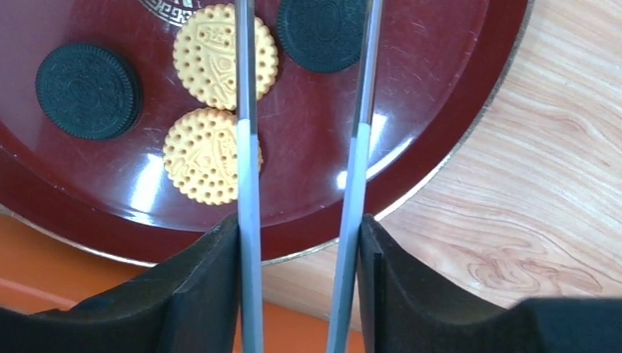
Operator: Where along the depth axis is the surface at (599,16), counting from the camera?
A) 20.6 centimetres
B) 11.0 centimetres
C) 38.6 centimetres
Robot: A
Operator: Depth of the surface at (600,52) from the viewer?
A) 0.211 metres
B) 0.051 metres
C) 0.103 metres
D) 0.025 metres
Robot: A
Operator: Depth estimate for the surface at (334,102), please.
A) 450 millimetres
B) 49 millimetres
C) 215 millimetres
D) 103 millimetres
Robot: C
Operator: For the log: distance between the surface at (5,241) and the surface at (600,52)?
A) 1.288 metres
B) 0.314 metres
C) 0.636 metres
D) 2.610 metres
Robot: B
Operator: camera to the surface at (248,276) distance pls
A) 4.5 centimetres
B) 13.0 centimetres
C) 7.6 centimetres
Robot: B
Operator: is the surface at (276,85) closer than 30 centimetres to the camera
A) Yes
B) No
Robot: A
